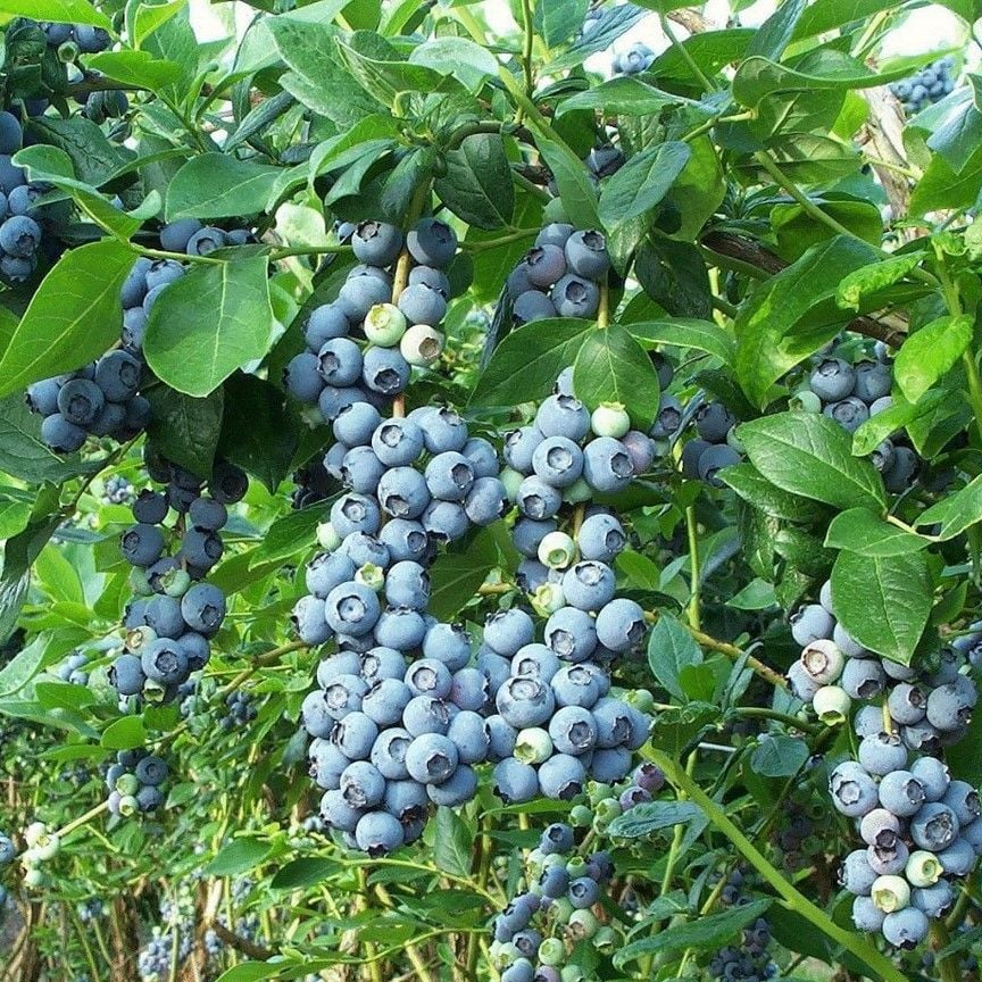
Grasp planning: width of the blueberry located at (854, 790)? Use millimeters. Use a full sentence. Side to side, the width of the blueberry located at (854, 790) is about 15 millimeters.
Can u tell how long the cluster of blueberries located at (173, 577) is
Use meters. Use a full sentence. Tip to tip, the cluster of blueberries located at (173, 577) measures about 0.074 meters.
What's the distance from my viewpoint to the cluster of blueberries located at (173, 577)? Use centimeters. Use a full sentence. The cluster of blueberries located at (173, 577) sits 65.0 centimeters from the camera.
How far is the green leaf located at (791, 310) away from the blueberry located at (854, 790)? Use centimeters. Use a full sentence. Taking depth into account, the green leaf located at (791, 310) and the blueberry located at (854, 790) are 15.2 centimeters apart.
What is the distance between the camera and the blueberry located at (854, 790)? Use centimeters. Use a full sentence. From the lens, the blueberry located at (854, 790) is about 64.1 centimeters away.
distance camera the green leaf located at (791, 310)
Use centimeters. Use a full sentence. The camera is separated from the green leaf located at (791, 310) by 63.6 centimeters.
